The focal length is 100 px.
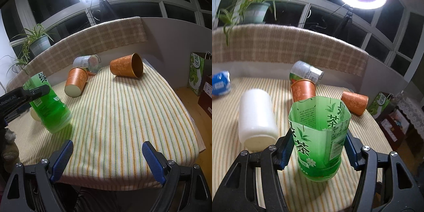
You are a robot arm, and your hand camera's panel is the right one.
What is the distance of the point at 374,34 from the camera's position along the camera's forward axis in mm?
1014

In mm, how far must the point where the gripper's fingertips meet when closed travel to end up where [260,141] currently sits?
92

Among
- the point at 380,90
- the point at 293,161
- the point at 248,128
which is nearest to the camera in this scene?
the point at 248,128

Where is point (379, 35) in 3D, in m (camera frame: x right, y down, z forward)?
(0.952, -1.077, 1.041)

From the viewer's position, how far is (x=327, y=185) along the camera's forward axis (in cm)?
14.3

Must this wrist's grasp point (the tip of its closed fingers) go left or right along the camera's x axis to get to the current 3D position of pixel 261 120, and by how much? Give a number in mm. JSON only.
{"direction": "left", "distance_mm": 85}

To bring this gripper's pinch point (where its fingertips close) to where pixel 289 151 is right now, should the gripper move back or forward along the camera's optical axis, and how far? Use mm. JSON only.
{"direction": "back", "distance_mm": 40}

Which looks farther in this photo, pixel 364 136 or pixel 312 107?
pixel 364 136

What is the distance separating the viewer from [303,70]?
0.301 metres

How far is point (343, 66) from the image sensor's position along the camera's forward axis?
0.411m

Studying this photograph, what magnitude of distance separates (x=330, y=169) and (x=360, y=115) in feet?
0.870

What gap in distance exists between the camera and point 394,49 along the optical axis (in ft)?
4.165

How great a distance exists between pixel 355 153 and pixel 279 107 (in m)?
0.227

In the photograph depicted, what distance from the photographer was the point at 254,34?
21.5cm

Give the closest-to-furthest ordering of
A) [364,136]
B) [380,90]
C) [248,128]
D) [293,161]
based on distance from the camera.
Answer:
1. [248,128]
2. [293,161]
3. [364,136]
4. [380,90]

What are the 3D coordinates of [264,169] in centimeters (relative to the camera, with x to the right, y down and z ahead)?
(-3.8, 4.5, 5.3)

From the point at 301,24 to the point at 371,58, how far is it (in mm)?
836

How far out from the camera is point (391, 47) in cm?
124.2

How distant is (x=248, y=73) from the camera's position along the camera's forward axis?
1.010 ft

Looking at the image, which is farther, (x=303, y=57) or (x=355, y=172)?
(x=303, y=57)

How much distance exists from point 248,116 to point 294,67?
22.8 centimetres

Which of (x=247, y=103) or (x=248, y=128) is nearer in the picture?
(x=248, y=128)

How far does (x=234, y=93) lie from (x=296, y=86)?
20.3 cm

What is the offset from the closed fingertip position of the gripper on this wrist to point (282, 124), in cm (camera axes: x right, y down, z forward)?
(-8.2, 1.1, 8.7)

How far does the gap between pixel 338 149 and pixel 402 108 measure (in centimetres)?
106.2

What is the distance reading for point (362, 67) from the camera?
0.433 meters

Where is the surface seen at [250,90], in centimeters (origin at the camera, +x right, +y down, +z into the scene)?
(-12.7, -2.8, 15.9)
